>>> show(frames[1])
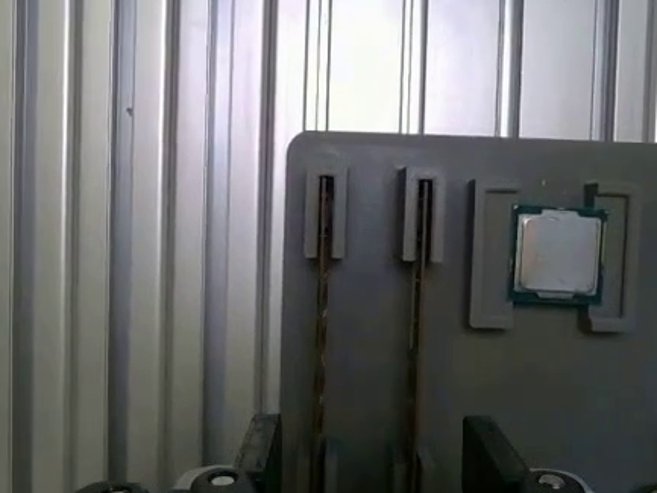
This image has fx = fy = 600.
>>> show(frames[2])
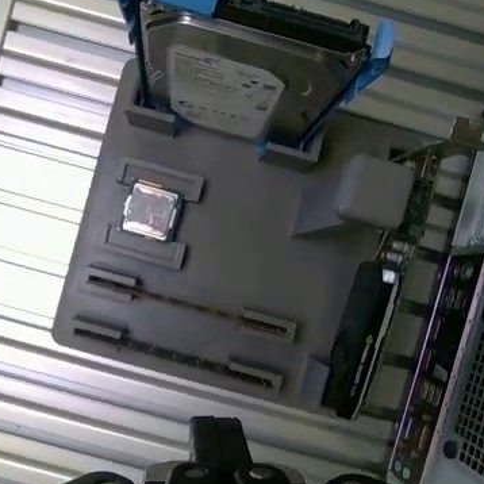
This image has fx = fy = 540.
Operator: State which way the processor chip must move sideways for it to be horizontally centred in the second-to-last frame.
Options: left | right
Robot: left
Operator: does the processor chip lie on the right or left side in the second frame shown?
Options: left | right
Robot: left
